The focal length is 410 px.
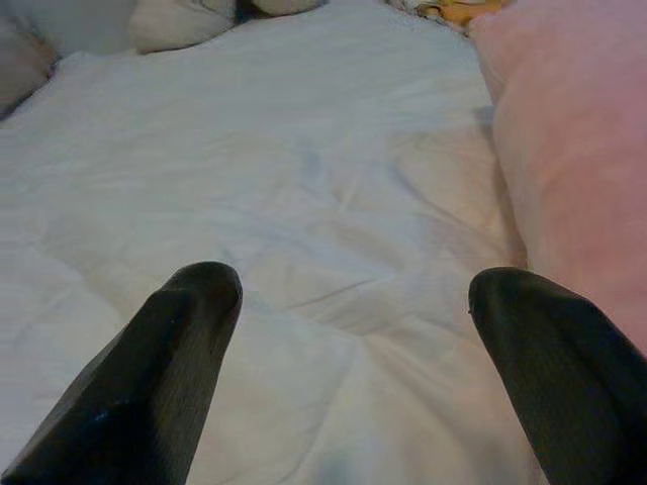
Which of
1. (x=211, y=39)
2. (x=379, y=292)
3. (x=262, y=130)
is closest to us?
(x=379, y=292)

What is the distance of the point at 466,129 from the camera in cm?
40.6

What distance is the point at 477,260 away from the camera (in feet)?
0.89

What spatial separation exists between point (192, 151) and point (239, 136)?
0.06 metres

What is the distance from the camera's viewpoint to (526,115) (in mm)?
248

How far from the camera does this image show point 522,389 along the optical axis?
0.270 ft

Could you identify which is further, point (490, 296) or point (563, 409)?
point (490, 296)

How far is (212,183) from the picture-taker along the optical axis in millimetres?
433

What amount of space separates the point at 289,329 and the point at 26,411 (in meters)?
0.18

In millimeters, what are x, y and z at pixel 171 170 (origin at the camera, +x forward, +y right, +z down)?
(478, -184, -84)

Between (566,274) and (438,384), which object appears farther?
(438,384)

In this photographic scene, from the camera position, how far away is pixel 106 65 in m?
0.93

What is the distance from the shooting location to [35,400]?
0.26m

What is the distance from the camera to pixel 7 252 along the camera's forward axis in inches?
16.12

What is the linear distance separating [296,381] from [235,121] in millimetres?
411

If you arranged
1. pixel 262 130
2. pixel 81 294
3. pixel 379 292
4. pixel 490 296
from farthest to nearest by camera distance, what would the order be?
pixel 262 130, pixel 81 294, pixel 379 292, pixel 490 296

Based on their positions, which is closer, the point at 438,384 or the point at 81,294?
the point at 438,384

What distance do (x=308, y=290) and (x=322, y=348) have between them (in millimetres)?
49

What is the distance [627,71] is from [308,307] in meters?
0.22

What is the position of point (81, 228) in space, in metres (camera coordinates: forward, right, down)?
(0.417, -0.255, -0.013)

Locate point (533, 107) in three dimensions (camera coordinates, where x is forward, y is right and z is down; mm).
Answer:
(243, 125, -81)

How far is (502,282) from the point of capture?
0.308 ft

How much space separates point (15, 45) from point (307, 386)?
1063 mm
